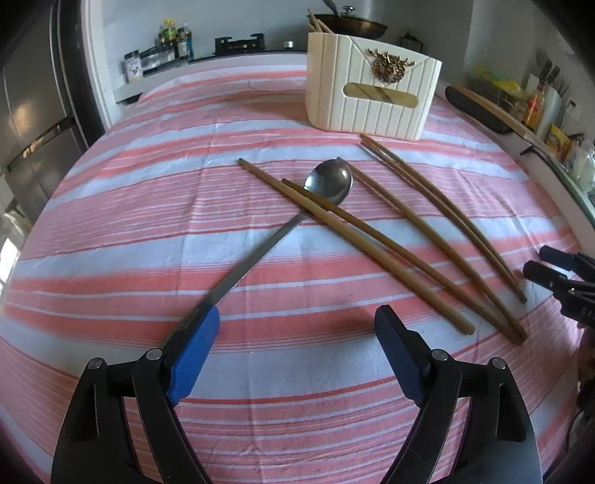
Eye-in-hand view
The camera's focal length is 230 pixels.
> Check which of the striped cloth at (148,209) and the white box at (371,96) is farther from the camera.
The white box is further away.
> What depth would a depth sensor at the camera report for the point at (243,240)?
Maybe 14.9 cm.
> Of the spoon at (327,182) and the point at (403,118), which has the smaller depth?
Looks like the spoon at (327,182).
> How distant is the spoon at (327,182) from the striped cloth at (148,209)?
Roughly 15.0 cm in a straight line.
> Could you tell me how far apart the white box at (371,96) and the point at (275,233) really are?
I get 20.2 cm.
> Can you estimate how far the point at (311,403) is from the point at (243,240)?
I get 10.6 cm.
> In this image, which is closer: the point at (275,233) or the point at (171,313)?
The point at (171,313) is the nearer one.
